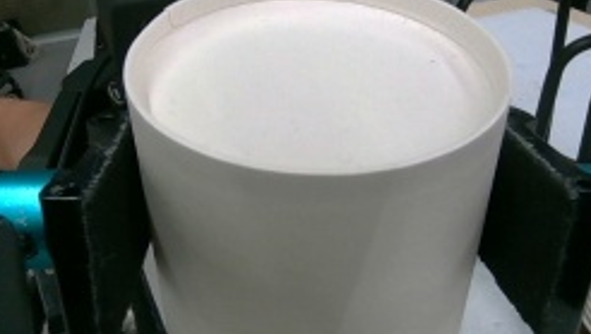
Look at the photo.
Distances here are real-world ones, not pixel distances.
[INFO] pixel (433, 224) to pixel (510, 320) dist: 22 centimeters
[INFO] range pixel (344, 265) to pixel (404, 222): 1 centimeter
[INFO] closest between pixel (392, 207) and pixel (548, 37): Pixel (392, 207)
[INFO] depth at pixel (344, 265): 7 centimeters
